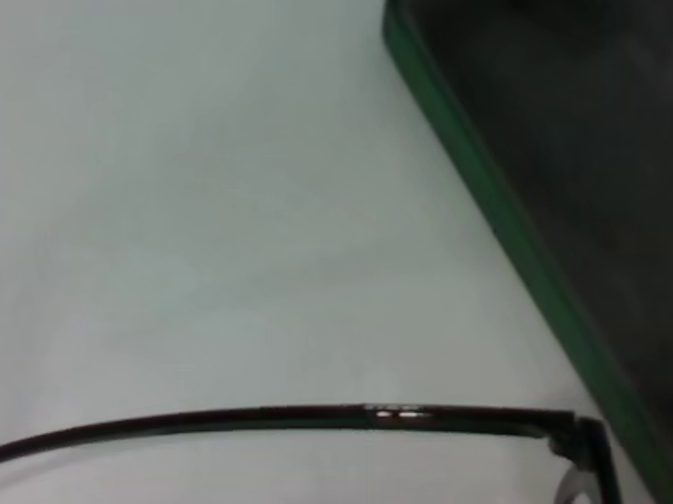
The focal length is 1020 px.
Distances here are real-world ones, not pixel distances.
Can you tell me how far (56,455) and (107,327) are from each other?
0.03m

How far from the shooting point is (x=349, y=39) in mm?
243

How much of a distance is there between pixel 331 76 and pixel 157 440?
93mm

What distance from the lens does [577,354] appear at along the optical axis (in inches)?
8.37

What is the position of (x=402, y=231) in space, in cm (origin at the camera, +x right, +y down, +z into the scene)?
(1.4, -0.4, 22.5)

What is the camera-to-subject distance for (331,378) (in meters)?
0.21

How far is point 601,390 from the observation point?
21.0 centimetres

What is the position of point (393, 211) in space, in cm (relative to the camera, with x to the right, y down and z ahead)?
(1.3, -0.9, 22.7)

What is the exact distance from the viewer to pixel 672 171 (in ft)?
0.73

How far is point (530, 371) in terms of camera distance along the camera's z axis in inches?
8.44

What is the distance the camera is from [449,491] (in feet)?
0.67

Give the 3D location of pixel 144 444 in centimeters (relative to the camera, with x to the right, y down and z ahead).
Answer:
(-3.8, 3.8, 20.3)

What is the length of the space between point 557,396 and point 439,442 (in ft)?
0.09

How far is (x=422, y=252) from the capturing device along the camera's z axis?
22.3 centimetres

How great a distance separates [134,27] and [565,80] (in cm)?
10.1

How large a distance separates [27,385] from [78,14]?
3.55 inches

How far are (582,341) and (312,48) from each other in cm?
9.2

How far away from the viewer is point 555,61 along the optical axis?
23.2 cm
